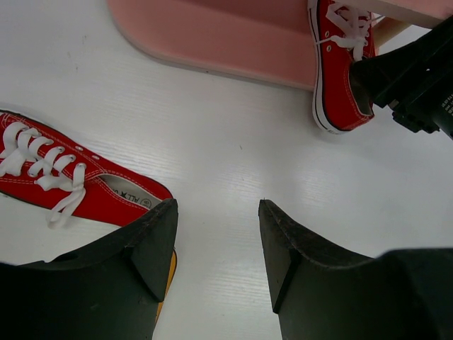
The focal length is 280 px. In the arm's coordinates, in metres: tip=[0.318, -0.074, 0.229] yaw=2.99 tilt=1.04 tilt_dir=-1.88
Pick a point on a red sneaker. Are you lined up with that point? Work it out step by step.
Red sneaker: pixel (342, 33)
Where the gripper would land, going straight down: (182, 207)
Gap right in the image: about 0.184 m
Gap up in the image: about 0.210 m
Image right, in the arm's axes = (cos(yaw), sin(yaw)) = (cos(2.99), sin(2.99)) = (-0.989, 0.151)
Image up, in the arm's axes = (-sin(yaw), cos(yaw)) = (-0.151, -0.989)
Move = gap right * image right + gap up * image up = 0.184 * (-0.989, 0.151) + 0.210 * (-0.151, -0.989) = (-0.214, -0.180) m
New position = tip + move = (0.318, -0.074) + (-0.214, -0.180) = (0.104, -0.254) m
Distance to move = sqrt((-0.214)^2 + (-0.180)^2) = 0.280 m
Lined up (within 0.02 m)? 0.280 >= 0.02, so no
